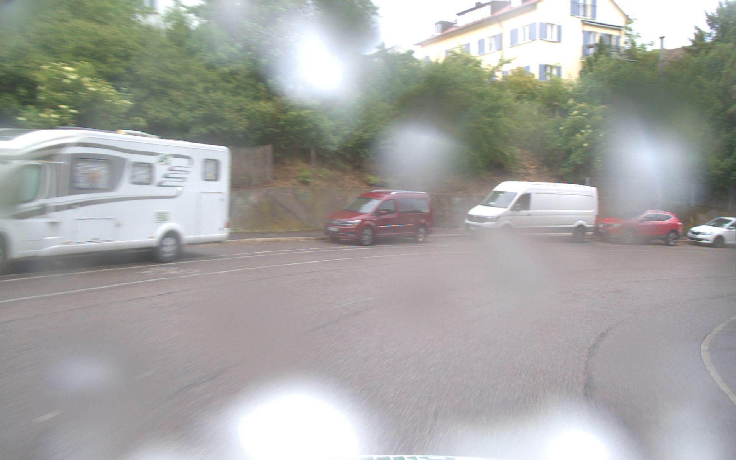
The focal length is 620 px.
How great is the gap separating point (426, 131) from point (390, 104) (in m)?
2.33

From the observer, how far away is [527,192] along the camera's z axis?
26720 mm

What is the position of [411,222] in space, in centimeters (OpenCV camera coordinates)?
(139, -12, 2330)

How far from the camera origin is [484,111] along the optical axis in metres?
31.6

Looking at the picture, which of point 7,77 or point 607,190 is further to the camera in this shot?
point 607,190

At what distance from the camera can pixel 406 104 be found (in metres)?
31.0

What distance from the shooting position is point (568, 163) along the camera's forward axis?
3571cm

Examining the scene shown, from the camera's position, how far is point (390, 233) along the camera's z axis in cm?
2255

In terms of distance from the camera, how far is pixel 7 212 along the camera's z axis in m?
11.1

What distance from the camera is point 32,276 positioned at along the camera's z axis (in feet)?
37.9

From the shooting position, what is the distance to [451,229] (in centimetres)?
3019

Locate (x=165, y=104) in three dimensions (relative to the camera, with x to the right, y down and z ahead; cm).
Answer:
(-745, -416, 2215)

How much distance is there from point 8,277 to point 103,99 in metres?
8.65

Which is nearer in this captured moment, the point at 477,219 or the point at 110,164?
the point at 110,164

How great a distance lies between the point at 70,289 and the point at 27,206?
2173 mm

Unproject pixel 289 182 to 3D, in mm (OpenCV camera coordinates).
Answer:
(-3487, -1728, 25432)

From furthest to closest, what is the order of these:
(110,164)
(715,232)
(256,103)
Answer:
(715,232) → (256,103) → (110,164)

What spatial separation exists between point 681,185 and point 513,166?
1094 centimetres

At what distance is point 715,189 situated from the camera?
3768 centimetres

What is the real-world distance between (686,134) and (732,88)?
3.48m

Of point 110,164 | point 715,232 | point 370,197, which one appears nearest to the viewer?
point 110,164

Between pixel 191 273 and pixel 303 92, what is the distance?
14.4 metres

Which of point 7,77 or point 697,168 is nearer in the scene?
point 7,77
